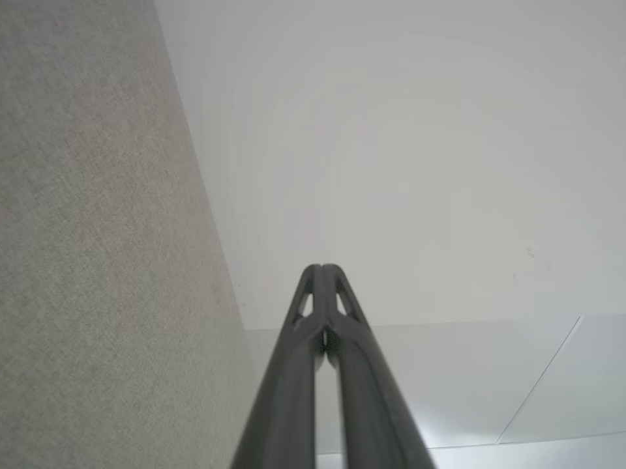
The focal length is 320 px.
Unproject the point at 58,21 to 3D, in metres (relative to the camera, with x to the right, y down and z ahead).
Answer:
(-0.142, -0.118, 0.168)

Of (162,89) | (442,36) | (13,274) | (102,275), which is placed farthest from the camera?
(442,36)

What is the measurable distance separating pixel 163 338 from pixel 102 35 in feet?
0.748

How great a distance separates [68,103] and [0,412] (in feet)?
0.524

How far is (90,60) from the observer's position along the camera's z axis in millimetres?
193

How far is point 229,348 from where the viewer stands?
1.486 feet

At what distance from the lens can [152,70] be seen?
0.865 feet

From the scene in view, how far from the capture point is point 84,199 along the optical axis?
18.9cm

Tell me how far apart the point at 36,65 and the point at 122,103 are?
6.7cm

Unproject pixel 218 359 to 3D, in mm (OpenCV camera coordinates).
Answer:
(-117, 153, 398)

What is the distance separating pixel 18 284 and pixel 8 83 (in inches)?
3.72

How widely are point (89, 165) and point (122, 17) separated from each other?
0.121 meters

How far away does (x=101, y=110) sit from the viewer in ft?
0.663

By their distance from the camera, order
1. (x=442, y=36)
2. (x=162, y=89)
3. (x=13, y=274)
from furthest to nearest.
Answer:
(x=442, y=36) → (x=162, y=89) → (x=13, y=274)

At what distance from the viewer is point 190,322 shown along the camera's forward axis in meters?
0.316

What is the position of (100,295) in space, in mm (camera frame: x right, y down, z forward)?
(-133, 38, 201)

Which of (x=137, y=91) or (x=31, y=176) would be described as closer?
(x=31, y=176)

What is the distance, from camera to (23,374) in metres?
0.153

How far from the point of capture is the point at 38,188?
0.159 meters

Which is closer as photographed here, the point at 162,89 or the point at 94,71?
the point at 94,71

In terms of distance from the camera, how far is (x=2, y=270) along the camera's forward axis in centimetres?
14.3

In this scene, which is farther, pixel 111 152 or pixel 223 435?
pixel 223 435

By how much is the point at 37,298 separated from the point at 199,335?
7.61 inches
